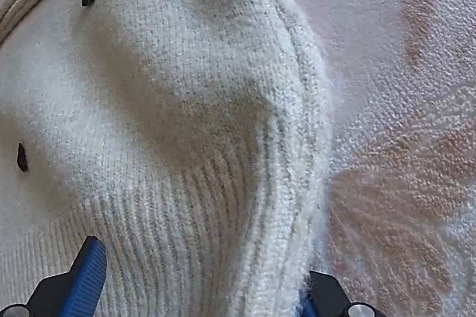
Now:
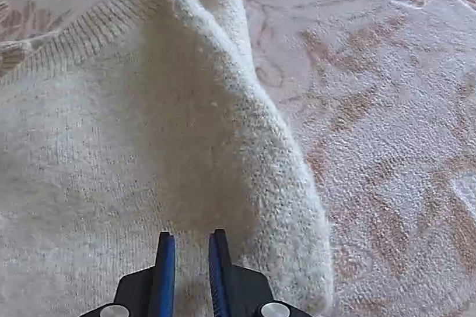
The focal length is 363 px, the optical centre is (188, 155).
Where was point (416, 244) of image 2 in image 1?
out of view
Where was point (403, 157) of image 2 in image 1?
out of view
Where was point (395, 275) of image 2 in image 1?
out of view
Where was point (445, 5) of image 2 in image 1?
out of view
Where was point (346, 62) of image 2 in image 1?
out of view
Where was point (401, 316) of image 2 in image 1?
out of view
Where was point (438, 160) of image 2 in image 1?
out of view
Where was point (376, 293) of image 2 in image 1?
out of view
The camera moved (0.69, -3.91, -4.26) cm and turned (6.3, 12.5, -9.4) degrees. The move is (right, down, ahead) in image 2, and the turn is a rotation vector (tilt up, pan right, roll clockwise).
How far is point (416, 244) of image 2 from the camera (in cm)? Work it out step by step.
Match in image 1: out of view, so can't triangulate
Estimated depth ≈ 13.6 cm
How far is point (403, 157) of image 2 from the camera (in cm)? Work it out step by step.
Match in image 1: out of view, so can't triangulate
Estimated depth ≈ 15.6 cm
